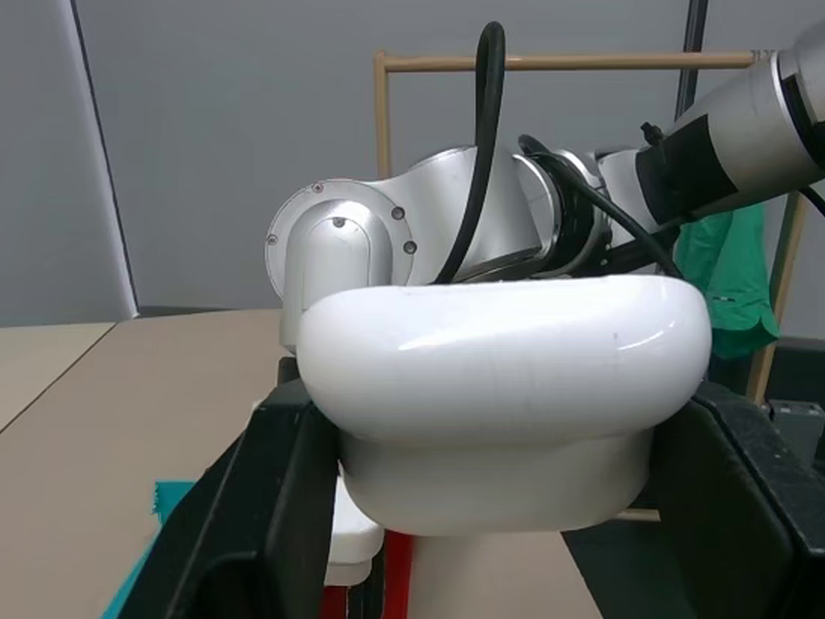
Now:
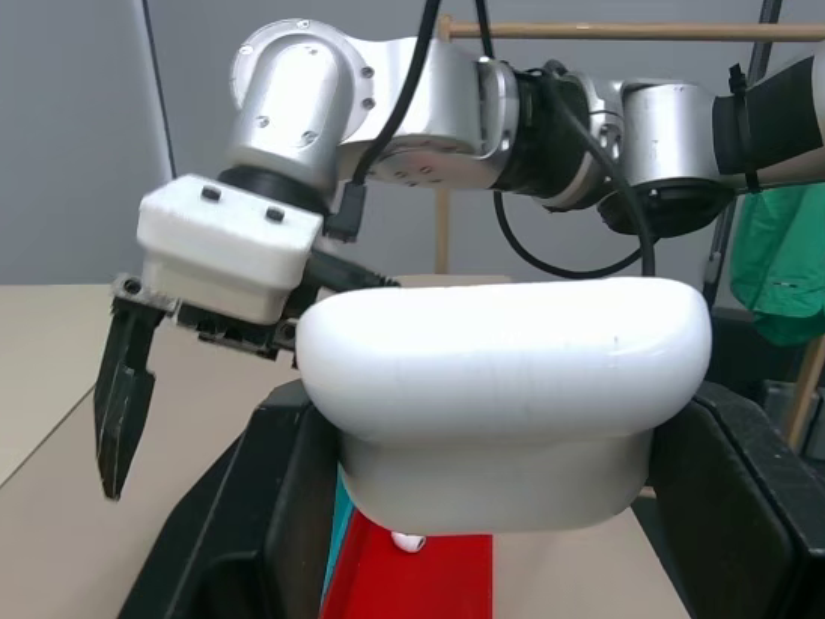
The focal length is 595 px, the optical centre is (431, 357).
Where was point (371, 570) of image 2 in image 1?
hidden
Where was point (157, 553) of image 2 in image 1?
on the gripper
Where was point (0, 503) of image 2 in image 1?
out of view
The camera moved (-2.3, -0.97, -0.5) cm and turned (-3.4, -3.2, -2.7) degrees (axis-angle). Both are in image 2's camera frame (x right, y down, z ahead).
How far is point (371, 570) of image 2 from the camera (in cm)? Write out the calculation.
Same point in image 1: hidden, so can't triangulate
Depth: about 30.2 cm
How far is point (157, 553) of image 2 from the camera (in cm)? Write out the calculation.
Same point in image 1: it moves with the camera, so can't triangulate
Depth: about 6.3 cm
